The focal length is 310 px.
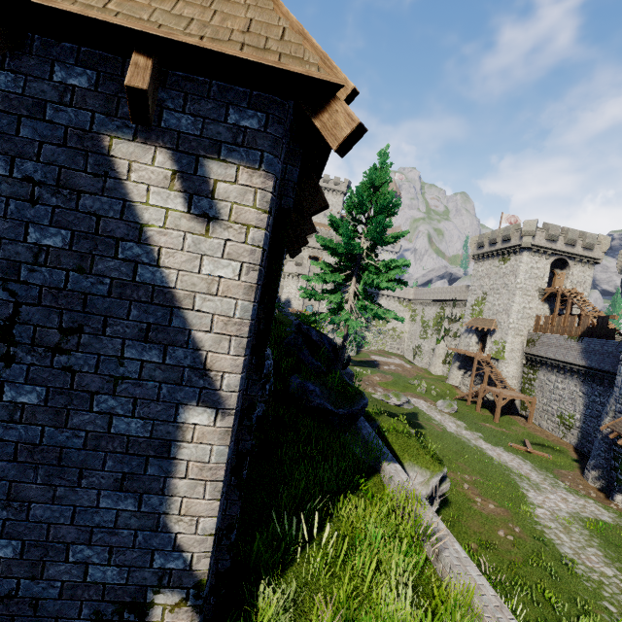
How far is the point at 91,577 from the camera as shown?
306 centimetres

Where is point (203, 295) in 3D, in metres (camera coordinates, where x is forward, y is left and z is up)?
(3.08, 1.06, 0.15)

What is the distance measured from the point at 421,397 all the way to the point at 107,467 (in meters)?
39.7

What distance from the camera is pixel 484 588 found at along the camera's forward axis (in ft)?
17.0

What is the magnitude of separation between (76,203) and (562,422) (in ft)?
132

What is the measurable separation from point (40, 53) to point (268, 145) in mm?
2171

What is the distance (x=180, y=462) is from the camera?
312 cm

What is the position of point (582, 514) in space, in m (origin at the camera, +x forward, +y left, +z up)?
(17.70, -15.46, -11.59)

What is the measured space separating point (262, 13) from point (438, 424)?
32430 millimetres

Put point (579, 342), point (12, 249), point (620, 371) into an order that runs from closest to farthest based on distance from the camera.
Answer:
point (12, 249), point (620, 371), point (579, 342)

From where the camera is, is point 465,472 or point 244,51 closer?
point 244,51

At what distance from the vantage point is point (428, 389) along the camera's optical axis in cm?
4231

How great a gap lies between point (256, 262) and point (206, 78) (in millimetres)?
1701

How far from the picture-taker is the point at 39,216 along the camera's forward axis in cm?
288

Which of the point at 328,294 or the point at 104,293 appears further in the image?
the point at 328,294

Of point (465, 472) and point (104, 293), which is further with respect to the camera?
point (465, 472)

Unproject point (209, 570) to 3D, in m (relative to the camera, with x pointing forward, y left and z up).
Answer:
(3.29, 1.07, -2.75)

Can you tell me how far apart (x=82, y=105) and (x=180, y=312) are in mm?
2106

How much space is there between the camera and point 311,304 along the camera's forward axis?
5838cm

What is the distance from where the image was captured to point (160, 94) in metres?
2.96

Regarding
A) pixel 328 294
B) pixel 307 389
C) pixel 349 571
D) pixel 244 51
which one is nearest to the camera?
pixel 244 51

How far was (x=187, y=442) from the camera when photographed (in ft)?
10.2

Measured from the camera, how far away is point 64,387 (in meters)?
2.96
